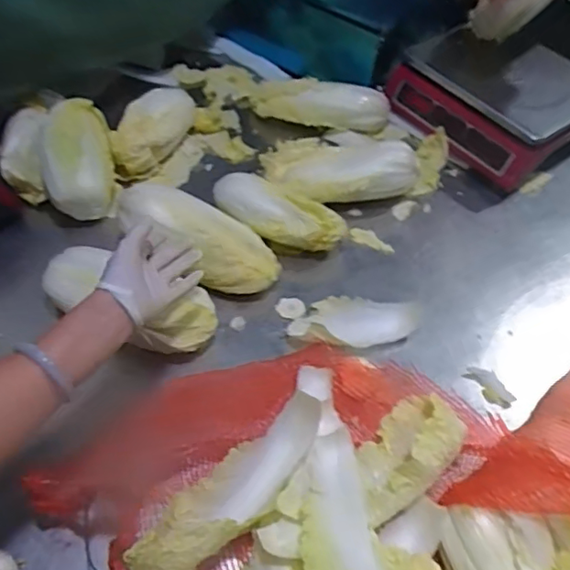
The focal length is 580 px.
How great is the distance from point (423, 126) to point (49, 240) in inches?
25.60

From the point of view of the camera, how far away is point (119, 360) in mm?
748

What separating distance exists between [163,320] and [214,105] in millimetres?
495

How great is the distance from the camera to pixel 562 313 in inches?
31.84

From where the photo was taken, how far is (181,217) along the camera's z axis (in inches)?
30.88

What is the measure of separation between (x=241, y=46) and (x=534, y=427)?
3.068 ft

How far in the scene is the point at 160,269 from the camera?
0.672 metres

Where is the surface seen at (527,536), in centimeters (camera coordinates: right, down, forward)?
(22.7, 23.6, 54.8)

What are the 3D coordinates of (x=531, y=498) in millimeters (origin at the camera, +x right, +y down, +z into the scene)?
(231, 200, 547)

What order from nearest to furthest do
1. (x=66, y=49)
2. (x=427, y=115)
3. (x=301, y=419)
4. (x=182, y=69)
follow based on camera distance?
(x=301, y=419)
(x=66, y=49)
(x=427, y=115)
(x=182, y=69)

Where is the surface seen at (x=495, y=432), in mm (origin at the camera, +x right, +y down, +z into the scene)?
(224, 156, 622)

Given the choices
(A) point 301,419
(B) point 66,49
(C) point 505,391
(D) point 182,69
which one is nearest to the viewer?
(A) point 301,419

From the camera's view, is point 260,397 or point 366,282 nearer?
point 260,397

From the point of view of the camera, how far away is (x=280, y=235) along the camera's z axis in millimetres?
828

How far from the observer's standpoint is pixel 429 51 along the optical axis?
1.032 m

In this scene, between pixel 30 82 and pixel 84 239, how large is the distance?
9.82 inches

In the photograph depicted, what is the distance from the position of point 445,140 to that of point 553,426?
1.773 feet

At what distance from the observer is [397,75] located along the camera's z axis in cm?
96.9

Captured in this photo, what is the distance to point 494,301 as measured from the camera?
0.819m

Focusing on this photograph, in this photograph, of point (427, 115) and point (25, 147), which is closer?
point (25, 147)

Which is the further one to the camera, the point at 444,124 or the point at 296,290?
the point at 444,124

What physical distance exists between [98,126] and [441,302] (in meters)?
0.579

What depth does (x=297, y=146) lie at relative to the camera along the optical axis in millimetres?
952
